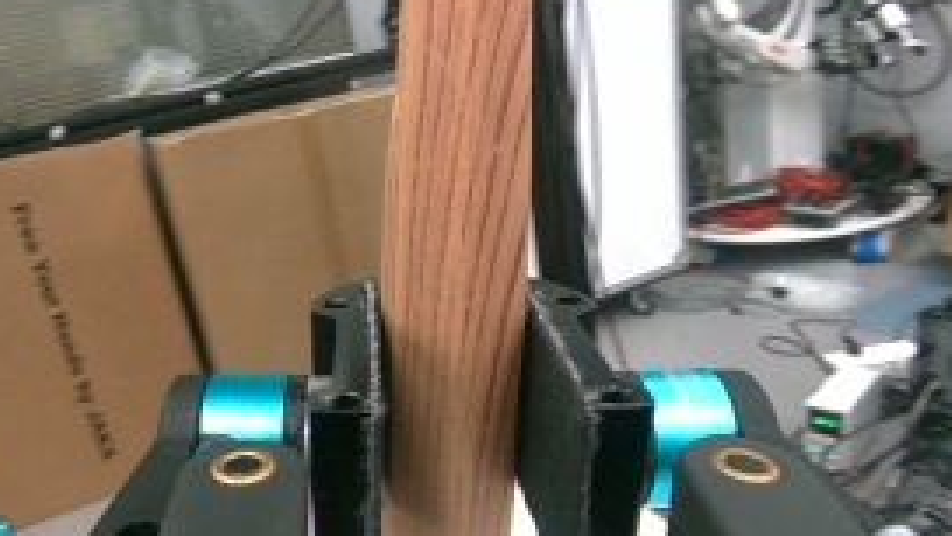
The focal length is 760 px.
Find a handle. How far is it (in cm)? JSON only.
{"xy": [460, 162], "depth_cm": 8.8}
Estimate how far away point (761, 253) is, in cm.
278.3
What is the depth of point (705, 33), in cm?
251.7
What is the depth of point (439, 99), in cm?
8.8
